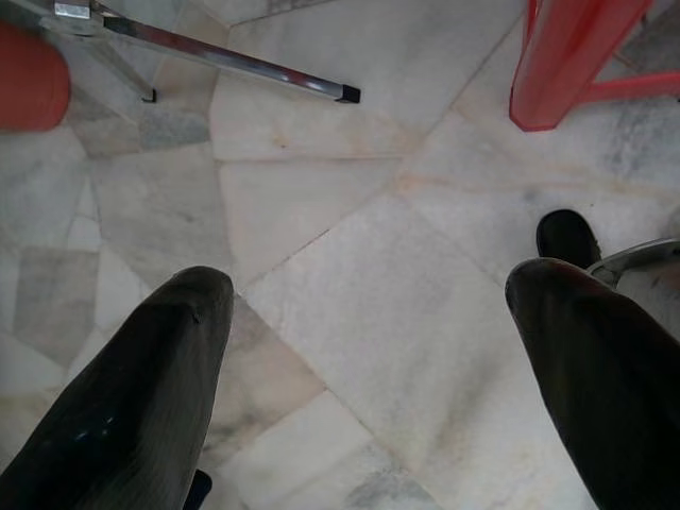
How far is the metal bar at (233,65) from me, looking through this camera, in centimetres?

Roughly 52.8 cm.

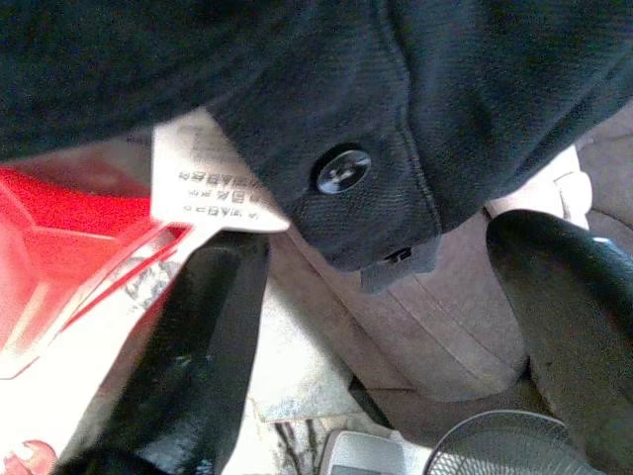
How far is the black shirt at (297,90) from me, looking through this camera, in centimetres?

Roughly 6.5 cm.

